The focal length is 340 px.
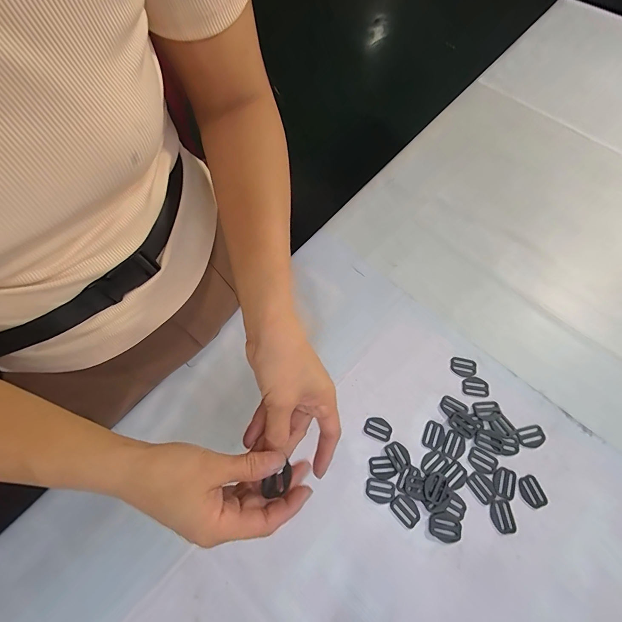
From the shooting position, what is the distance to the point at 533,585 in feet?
1.146

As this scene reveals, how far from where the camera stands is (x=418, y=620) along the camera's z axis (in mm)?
336

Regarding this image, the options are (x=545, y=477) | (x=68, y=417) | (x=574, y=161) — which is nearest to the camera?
(x=68, y=417)

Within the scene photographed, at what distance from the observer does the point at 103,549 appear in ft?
1.208

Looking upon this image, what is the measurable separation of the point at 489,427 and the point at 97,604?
1.546 feet

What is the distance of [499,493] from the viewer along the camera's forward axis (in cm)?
38.2

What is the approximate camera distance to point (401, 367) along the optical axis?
44.1 centimetres

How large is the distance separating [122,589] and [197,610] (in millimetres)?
84

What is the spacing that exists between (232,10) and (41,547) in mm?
533

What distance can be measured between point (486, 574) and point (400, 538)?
0.092m

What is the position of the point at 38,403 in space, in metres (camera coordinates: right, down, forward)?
(-0.210, 0.071, 0.261)

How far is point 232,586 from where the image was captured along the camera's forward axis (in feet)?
1.139

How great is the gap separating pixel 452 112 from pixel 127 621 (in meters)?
0.942

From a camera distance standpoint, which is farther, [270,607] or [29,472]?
[270,607]

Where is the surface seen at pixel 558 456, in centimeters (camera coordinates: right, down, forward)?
(29.0, 17.0, 39.7)

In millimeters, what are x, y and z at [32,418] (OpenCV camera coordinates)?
(-203, 78, 247)

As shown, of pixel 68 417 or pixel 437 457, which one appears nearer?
pixel 68 417

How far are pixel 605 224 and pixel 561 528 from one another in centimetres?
48.6

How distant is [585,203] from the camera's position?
0.586 meters

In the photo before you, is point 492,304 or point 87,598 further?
point 492,304

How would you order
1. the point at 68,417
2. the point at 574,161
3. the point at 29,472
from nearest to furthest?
the point at 29,472
the point at 68,417
the point at 574,161

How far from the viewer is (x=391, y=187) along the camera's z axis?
0.578 metres

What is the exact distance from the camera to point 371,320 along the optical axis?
46.4cm
